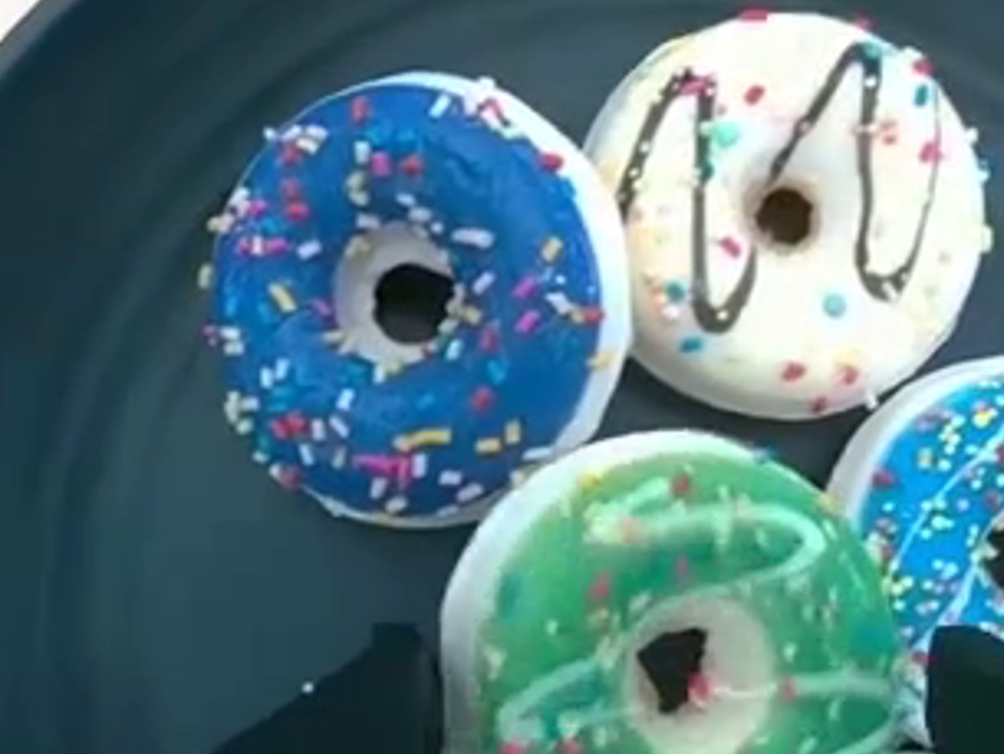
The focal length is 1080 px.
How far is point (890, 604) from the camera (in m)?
0.108
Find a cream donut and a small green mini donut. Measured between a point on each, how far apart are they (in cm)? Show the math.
Cream donut: pixel (785, 153), depth: about 11.9 cm
Small green mini donut: pixel (673, 653), depth: about 10.9 cm
Difference across the image: about 5.6 cm
Depth difference = 11.9 - 10.9 = 1.0 cm
Total distance = sqrt(difference across the image^2 + depth difference^2) = sqrt(5.6^2 + 1.0^2) = 5.7 cm
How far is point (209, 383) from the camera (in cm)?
13.1
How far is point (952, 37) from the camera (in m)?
0.131
